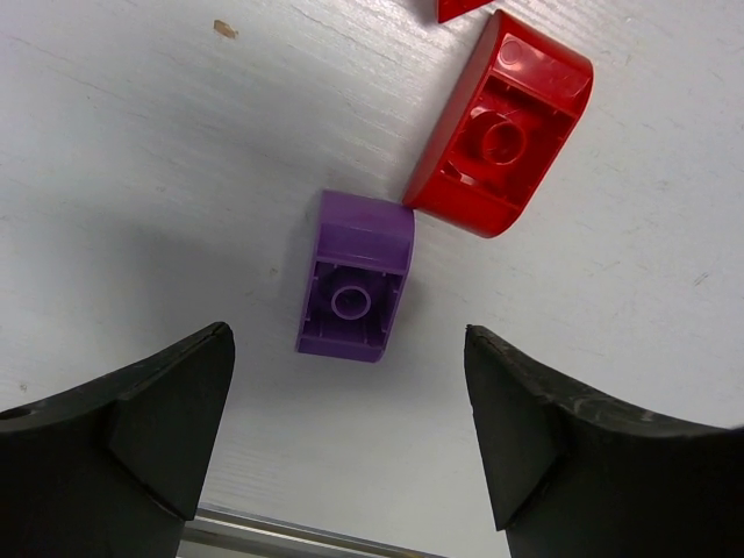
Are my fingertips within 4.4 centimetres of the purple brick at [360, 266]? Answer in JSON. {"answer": true}
